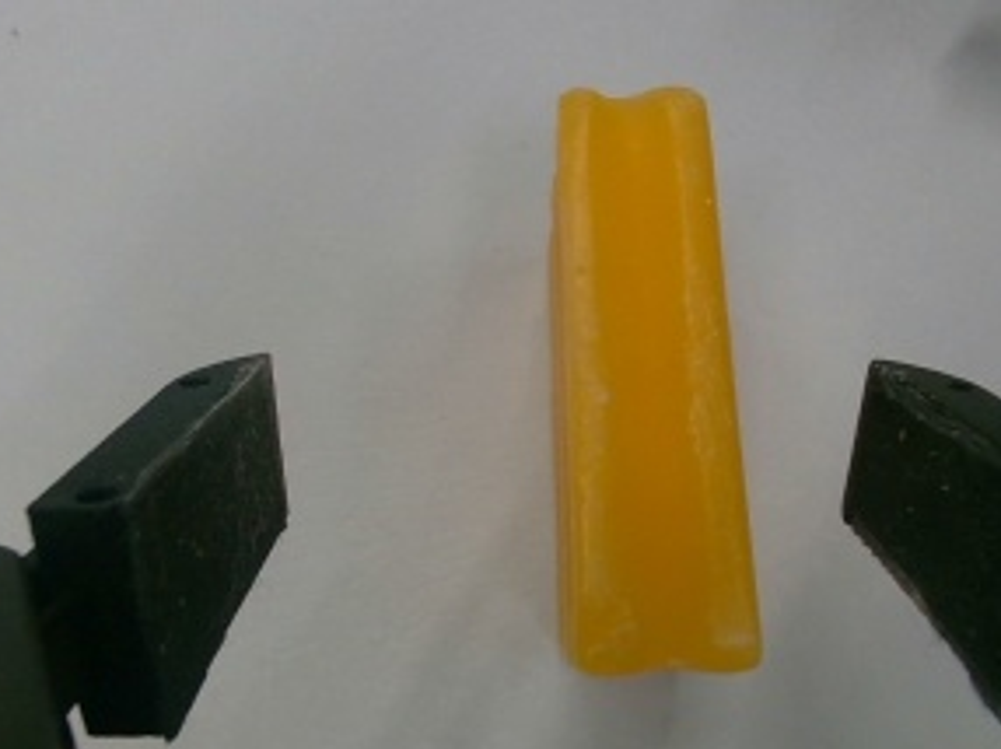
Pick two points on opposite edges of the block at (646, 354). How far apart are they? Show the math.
Physical size ≈ 10.6 cm
Edge pixels: (633, 96), (663, 669)
Apparent size = √((663 − 633)² + (669 − 96)²) = 574 px
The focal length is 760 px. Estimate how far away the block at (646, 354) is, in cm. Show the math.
Depth = focal length × physical size ÷ apparent size = 760 × 10.6 ÷ 574 = 14.0 cm
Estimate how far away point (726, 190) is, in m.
0.21
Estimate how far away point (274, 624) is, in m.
0.19
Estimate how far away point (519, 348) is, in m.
0.20
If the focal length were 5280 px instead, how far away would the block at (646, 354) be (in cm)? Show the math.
Depth = focal length × physical size ÷ apparent size = 5280 × 10.6 ÷ 574 = 97.5 cm
